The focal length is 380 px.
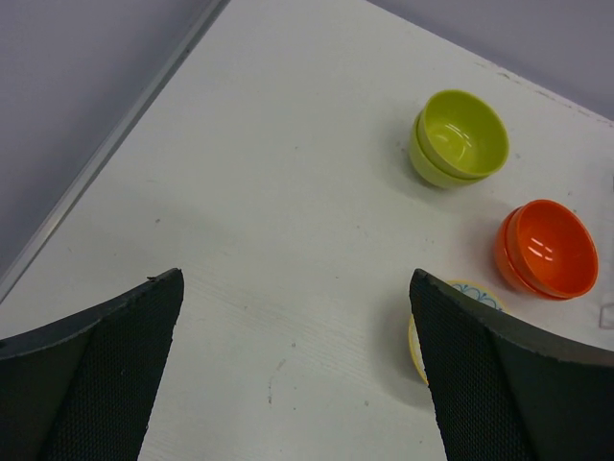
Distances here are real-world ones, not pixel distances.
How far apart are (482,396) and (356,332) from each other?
31.7cm

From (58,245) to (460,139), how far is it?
473 millimetres

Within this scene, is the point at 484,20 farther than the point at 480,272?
Yes

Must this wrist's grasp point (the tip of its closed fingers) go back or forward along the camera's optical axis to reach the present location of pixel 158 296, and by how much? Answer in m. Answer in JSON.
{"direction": "back", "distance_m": 0.020}

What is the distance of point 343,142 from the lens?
48.0cm

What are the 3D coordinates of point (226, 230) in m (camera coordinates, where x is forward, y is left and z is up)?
(0.407, 0.094, 0.003)

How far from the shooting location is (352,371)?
1.252ft

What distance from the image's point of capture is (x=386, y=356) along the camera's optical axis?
0.393 metres

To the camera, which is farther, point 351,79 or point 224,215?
point 351,79

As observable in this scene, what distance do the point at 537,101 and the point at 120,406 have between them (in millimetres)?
683

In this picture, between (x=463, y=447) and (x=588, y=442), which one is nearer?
(x=588, y=442)

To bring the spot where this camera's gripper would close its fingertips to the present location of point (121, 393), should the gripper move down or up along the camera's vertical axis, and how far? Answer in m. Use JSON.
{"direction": "down", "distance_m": 0.020}

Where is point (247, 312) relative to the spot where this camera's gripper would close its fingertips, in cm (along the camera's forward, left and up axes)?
(23.3, 5.9, -5.6)

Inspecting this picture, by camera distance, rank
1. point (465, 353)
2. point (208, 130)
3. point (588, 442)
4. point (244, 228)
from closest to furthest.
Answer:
point (588, 442)
point (465, 353)
point (244, 228)
point (208, 130)

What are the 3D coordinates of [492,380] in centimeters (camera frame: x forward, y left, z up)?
(8.1, -3.9, -3.2)

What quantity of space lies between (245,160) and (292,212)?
0.085m

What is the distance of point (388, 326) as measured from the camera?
0.406 m

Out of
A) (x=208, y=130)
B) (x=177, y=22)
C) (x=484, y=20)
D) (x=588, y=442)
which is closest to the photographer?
(x=588, y=442)

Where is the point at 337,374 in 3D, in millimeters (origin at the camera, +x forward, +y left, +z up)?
(377, -24, -142)

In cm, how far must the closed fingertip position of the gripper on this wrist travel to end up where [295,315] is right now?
24.9

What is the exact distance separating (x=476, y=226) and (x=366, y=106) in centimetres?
21.5

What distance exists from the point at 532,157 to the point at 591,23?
195mm

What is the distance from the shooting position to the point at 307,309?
39.5cm

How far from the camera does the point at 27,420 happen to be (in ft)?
0.229

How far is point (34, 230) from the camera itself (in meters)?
0.410

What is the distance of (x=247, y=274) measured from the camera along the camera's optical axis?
0.395m

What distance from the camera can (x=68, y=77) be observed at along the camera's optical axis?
374mm
